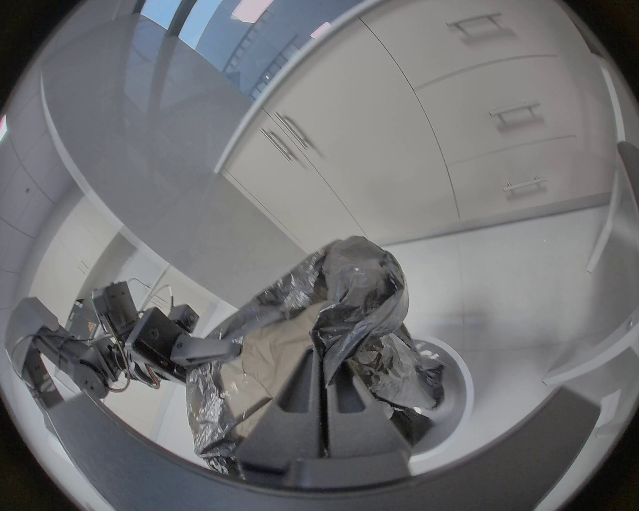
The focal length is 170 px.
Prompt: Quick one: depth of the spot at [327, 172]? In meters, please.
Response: Roughly 0.553 m from the viewpoint.

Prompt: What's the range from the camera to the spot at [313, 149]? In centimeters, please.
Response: Looks like 49.6 cm.

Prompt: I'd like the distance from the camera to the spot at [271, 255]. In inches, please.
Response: Estimated at 33.7 in.

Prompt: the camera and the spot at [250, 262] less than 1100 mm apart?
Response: yes

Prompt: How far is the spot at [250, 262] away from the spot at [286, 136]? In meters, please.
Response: Best guess: 0.553 m.

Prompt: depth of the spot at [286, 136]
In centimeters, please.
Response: Roughly 48.2 cm.

